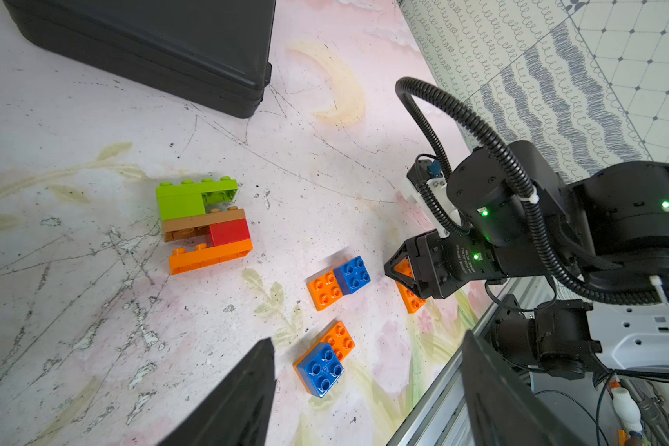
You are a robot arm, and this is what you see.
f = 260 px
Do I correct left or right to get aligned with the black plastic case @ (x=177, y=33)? Left.
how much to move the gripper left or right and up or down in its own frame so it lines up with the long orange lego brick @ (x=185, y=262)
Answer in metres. Left 0.15 m, down 0.05 m.
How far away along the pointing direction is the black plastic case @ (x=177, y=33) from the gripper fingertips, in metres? Roughly 0.22 m.
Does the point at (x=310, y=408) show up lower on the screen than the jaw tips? Yes.
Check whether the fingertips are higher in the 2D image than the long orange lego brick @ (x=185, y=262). No.
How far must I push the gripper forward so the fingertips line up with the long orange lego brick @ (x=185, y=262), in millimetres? Roughly 111 mm.
